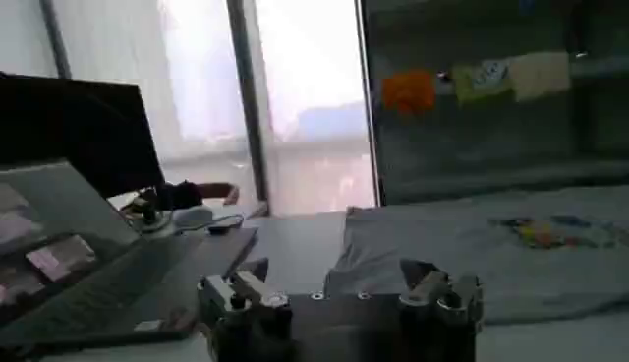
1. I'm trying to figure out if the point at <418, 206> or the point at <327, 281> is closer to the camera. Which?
The point at <327, 281>
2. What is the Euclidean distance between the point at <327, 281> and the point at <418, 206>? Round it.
38 cm
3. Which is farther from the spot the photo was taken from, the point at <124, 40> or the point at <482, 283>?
The point at <124, 40>
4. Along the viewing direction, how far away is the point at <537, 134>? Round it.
150 cm
